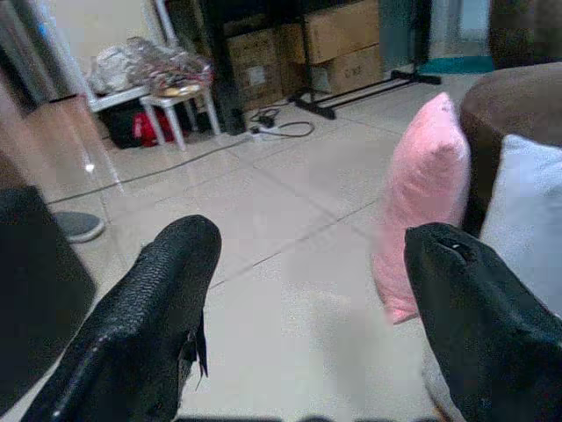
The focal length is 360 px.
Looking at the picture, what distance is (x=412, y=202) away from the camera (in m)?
0.575

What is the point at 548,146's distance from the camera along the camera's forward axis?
437mm

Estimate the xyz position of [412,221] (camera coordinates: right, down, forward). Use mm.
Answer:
(208, 20, 593)

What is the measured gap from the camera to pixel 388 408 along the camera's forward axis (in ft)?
1.847

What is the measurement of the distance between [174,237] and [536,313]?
7.3 centimetres

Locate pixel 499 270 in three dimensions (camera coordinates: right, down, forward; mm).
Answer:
(42, 12, 70)

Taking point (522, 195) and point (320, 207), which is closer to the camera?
point (522, 195)

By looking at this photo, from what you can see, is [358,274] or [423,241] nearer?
[423,241]

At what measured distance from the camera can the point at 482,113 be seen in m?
0.555

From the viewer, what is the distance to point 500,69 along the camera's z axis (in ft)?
2.260

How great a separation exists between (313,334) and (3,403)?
2.005 ft

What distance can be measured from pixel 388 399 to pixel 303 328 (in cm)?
20.6

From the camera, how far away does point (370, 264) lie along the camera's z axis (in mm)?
838

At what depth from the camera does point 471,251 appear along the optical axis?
7.6cm

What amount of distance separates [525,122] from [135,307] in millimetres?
553

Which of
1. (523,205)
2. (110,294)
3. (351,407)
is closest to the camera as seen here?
(110,294)

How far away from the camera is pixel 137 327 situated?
0.197 ft

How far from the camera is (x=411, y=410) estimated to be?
1.825ft

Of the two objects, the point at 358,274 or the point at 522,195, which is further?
the point at 358,274

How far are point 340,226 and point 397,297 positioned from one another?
32.0cm

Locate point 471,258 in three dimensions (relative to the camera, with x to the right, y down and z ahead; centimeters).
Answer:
(3.8, 1.0, 7.5)

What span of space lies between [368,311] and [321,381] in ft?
0.579

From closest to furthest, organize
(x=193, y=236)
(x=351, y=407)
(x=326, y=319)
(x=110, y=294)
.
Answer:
(x=110, y=294)
(x=193, y=236)
(x=351, y=407)
(x=326, y=319)
